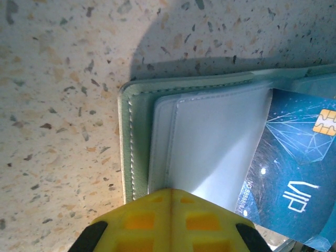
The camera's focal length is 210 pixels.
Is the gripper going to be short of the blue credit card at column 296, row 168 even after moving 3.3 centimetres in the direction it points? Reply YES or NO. NO
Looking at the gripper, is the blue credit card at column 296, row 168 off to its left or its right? right
